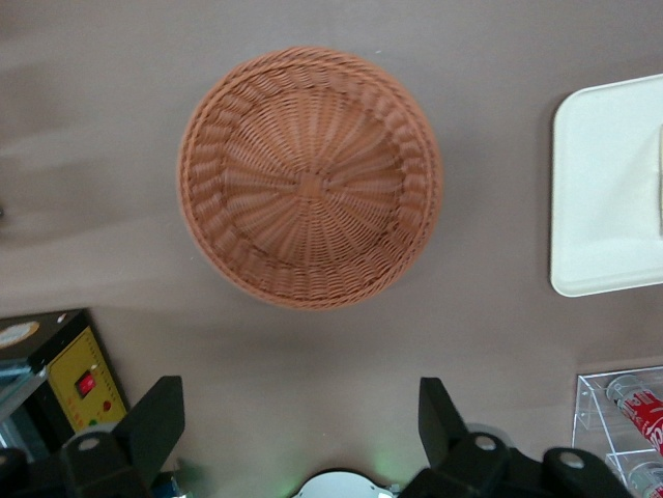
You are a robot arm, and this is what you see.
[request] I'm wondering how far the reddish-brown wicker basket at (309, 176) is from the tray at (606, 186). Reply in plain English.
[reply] The distance from the tray to the reddish-brown wicker basket is 14.4 inches.
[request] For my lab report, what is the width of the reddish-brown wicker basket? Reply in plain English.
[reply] Side to side, the width of the reddish-brown wicker basket is about 11.4 inches.
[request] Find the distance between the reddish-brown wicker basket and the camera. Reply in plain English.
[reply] Relative to the camera, the reddish-brown wicker basket sits at a depth of 18.9 inches.
